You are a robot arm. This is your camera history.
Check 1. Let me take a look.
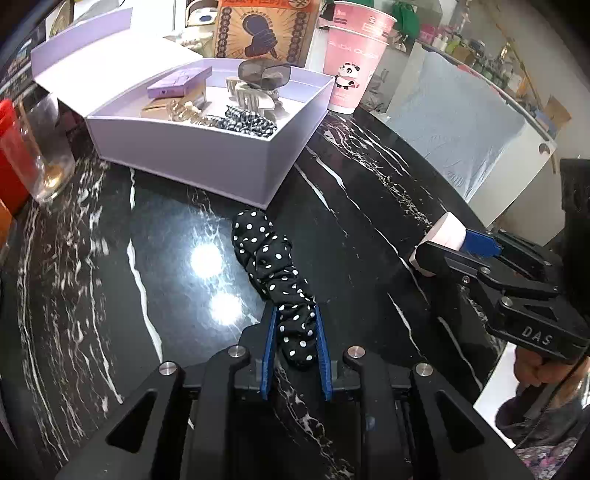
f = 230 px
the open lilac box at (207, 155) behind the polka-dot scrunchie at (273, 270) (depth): 0.022 m.
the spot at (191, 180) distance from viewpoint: 0.166 m.
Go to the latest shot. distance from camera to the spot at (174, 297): 0.122 m.
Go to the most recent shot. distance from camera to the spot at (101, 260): 0.122 m.
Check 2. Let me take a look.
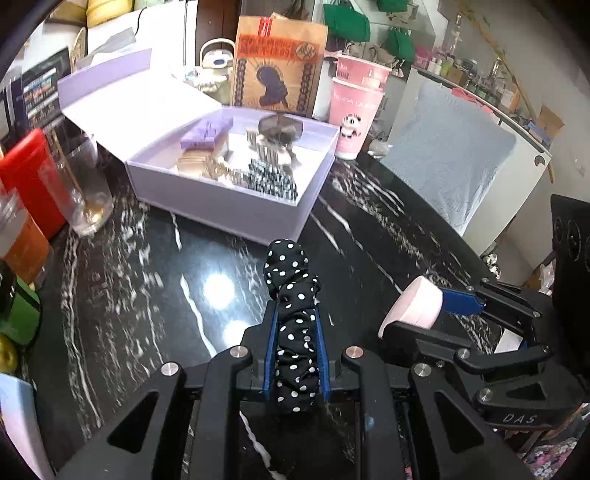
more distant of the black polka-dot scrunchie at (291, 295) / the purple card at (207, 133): The purple card.
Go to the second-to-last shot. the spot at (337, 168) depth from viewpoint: 0.209 m.
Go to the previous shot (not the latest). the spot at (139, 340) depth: 0.104 m.
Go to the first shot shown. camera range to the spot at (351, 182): 0.202 m.
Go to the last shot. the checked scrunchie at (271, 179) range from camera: 0.249 m.
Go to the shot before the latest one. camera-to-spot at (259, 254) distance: 0.122 m.
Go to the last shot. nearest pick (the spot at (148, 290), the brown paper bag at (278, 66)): The spot at (148, 290).
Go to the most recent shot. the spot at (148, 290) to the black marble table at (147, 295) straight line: 0.006 m.
